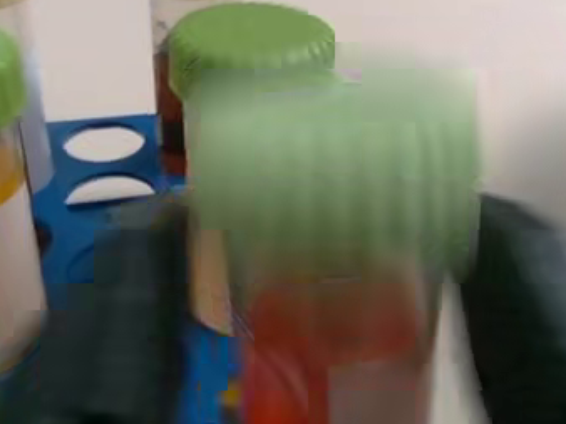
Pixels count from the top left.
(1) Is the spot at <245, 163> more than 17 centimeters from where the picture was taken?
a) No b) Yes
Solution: a
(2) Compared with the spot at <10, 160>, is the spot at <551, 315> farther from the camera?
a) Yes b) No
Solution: b
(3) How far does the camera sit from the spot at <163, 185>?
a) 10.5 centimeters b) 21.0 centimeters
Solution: b
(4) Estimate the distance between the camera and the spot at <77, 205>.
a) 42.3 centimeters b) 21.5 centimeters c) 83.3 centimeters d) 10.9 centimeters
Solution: b
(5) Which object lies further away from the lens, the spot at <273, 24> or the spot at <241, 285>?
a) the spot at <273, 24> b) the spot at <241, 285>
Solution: a
